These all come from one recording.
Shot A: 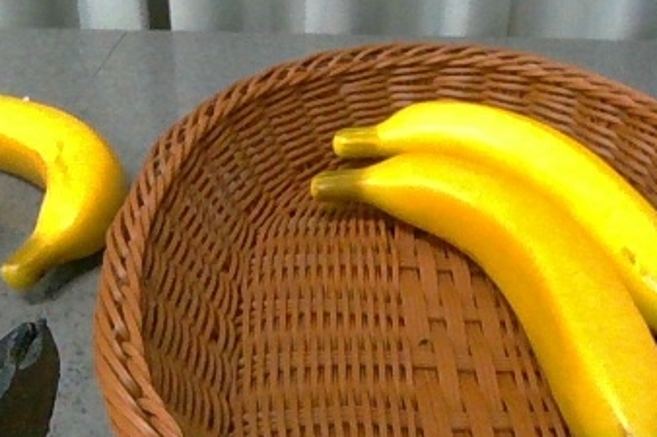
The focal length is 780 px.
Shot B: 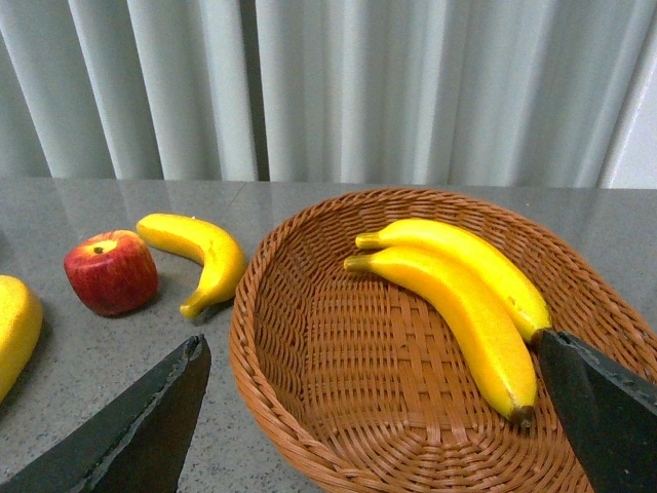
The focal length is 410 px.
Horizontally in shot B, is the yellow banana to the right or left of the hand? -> Right.
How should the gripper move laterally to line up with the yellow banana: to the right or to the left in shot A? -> Right.
